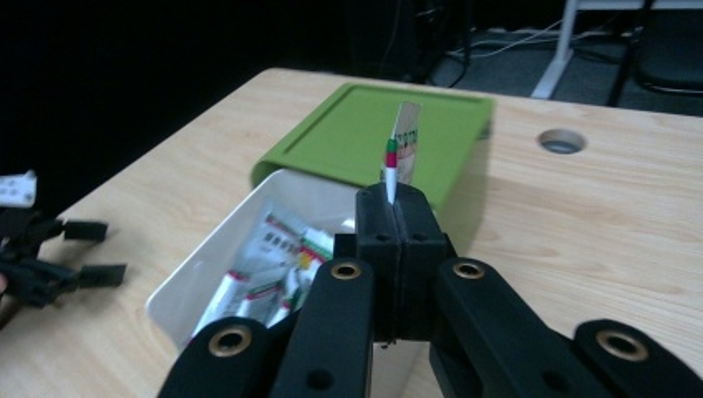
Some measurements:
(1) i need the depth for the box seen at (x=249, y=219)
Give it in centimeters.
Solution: 26.4 centimeters.
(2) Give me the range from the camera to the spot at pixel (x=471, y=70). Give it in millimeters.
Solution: 1784 millimeters.
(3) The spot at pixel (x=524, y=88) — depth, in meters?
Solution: 1.581 meters.
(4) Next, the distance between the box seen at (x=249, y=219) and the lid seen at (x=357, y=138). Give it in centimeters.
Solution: 10.0 centimeters.
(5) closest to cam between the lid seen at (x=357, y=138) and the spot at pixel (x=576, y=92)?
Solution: The lid seen at (x=357, y=138).
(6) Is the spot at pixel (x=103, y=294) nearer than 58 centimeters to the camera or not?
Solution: Yep.
